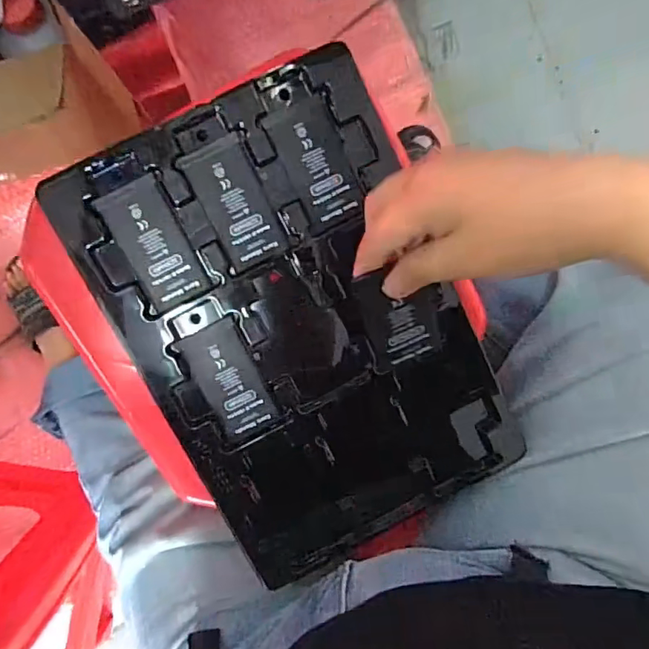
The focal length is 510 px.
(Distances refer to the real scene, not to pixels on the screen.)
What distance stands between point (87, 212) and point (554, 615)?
0.38 meters

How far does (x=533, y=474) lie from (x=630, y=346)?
0.434 feet

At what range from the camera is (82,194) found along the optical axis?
33.7cm

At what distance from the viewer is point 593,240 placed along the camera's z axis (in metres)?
0.21

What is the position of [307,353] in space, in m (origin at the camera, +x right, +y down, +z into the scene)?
(-0.012, 0.021, 0.375)

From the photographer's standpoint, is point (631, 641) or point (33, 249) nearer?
point (631, 641)

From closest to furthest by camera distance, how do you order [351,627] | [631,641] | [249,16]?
1. [631,641]
2. [351,627]
3. [249,16]

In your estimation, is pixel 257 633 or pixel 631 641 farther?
pixel 257 633

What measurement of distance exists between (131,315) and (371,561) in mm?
240

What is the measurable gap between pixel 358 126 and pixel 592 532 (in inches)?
13.17

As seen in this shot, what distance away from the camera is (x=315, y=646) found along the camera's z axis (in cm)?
30.7

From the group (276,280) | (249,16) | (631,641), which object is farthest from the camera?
(249,16)

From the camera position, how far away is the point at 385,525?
15.37 inches

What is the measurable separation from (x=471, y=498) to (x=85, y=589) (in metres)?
0.66

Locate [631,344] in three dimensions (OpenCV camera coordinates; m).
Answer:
(0.248, 0.016, 0.415)

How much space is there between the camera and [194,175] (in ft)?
1.14

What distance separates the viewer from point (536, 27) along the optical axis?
2.885 feet

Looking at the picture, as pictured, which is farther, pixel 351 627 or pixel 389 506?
pixel 389 506

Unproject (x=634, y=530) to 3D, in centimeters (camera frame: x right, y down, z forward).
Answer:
(21.9, 14.6, 36.4)

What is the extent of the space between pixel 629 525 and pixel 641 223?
0.26 metres

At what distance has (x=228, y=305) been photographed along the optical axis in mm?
361

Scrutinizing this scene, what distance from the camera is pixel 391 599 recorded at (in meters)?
0.32

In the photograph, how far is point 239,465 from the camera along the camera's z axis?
0.38m
